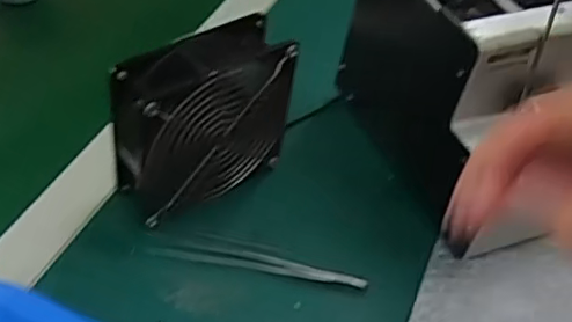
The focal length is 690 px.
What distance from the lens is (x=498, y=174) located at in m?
0.294

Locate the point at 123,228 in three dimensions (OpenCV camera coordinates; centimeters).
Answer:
(-11.0, 4.6, 46.0)

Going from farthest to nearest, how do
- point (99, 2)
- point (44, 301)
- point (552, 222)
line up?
point (99, 2), point (44, 301), point (552, 222)

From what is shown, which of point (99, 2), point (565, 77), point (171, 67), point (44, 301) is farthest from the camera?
point (99, 2)

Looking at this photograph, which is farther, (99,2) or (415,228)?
(99,2)

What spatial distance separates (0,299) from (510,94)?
0.334 meters

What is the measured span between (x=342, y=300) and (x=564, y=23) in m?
0.221

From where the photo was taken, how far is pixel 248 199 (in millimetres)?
488

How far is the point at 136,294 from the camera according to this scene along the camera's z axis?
16.85 inches

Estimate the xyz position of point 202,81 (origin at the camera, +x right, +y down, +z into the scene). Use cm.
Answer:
(-5.0, -4.7, 40.8)

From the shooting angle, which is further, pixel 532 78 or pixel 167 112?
pixel 532 78

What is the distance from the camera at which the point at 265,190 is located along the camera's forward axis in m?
0.497

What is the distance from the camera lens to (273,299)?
0.444 metres

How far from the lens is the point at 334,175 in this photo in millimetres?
528

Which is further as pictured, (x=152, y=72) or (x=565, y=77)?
(x=565, y=77)

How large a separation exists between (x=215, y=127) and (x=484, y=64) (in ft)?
0.550

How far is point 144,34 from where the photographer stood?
97.6cm

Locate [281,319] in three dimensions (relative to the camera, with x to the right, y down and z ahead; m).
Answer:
(-0.004, 0.098, 0.439)

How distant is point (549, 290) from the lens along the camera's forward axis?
466 mm

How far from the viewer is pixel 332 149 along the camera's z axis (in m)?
0.547

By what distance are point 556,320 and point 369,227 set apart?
127 mm

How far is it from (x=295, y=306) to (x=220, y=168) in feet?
0.347

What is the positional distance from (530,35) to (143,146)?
248 millimetres
